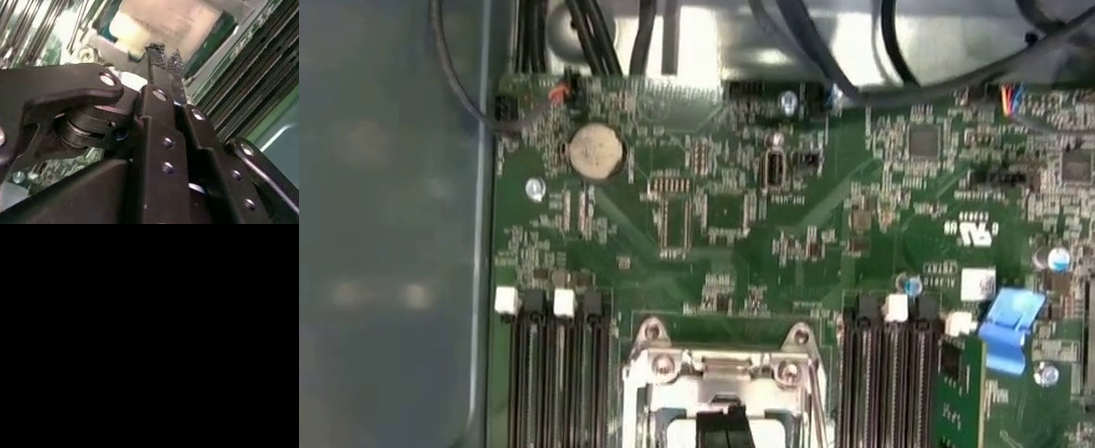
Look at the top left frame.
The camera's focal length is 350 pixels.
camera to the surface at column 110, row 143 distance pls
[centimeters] 11.5 centimeters.
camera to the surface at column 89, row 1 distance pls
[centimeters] 16.1 centimeters.
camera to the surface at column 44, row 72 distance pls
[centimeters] 9.8 centimeters.
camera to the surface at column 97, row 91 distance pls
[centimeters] 10.5 centimeters.
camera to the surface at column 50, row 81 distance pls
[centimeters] 9.6 centimeters.
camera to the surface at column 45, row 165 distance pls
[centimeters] 21.7 centimeters.
